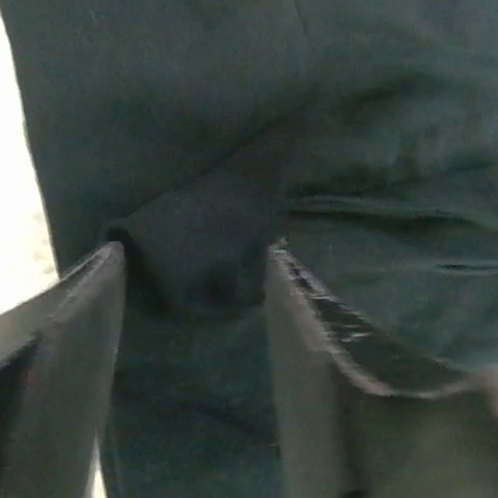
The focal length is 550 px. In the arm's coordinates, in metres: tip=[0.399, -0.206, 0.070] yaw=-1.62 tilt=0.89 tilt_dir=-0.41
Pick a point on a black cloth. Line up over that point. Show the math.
Black cloth: at (321, 53)
Going straight down, the gripper lands at: (158, 243)
Error right in the image ≈ 0.068 m
Error up in the image ≈ 0.068 m
Image right, in the arm's axes = (cos(yaw), sin(yaw)) = (cos(-1.62), sin(-1.62)) = (-0.049, -0.999)
Image up, in the arm's axes = (-sin(yaw), cos(yaw)) = (0.999, -0.049)
Move = error right · image right + error up · image up = 0.068 · (-0.049, -0.999) + 0.068 · (0.999, -0.049) = (0.065, -0.071) m
Goal = tip + move = (0.399, -0.206) + (0.065, -0.071) = (0.464, -0.277) m
Distance to move = √(0.065² + (-0.071)²) = 0.096 m
Lined up before moving (within 0.02 m)? 0.096 ≥ 0.02, so no
